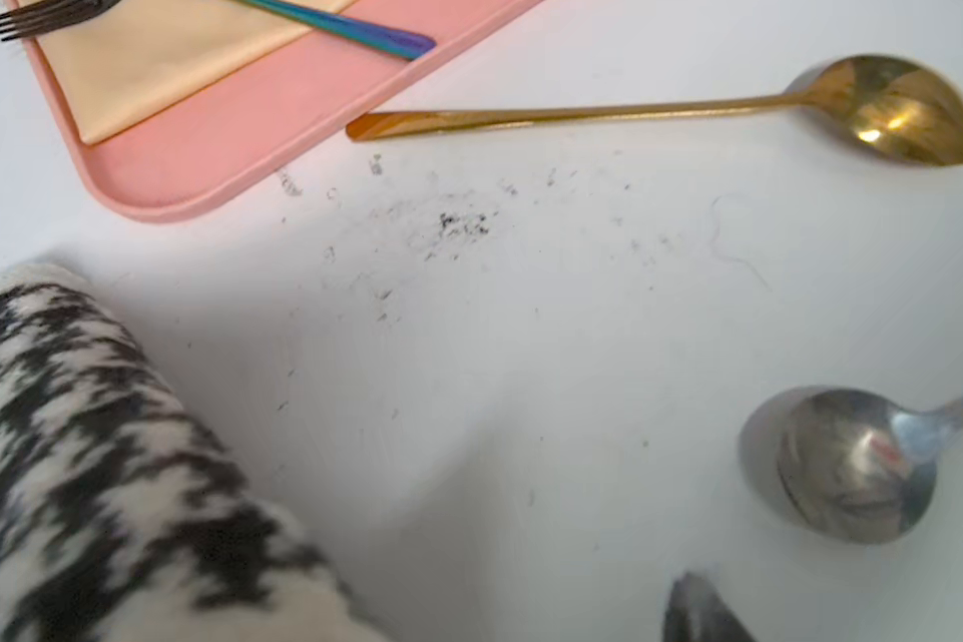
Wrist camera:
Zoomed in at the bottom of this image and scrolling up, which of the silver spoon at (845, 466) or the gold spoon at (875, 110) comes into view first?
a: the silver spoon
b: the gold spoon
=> a
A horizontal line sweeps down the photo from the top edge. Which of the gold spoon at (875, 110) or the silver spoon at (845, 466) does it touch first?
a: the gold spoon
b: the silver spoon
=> a
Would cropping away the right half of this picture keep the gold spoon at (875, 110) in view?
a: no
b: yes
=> a
